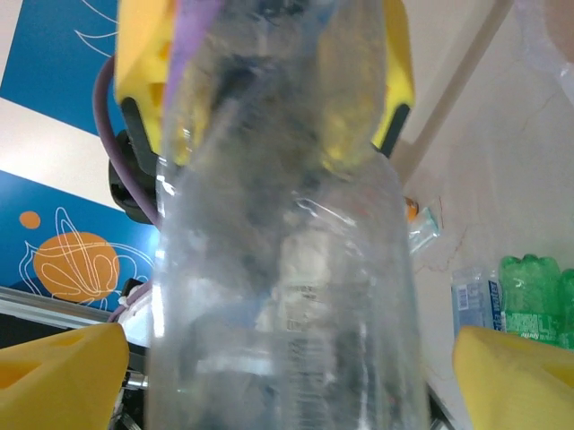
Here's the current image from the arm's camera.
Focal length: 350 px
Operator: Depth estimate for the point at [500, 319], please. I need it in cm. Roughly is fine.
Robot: It's about 42 cm away.
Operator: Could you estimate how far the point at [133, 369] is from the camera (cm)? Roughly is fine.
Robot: It's 43 cm away.
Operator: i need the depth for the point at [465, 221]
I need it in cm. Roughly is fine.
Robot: About 58 cm from the camera.
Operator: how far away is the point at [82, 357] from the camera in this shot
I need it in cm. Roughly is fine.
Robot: Estimated at 8 cm.
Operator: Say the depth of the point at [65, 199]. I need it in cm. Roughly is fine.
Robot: Maybe 66 cm.
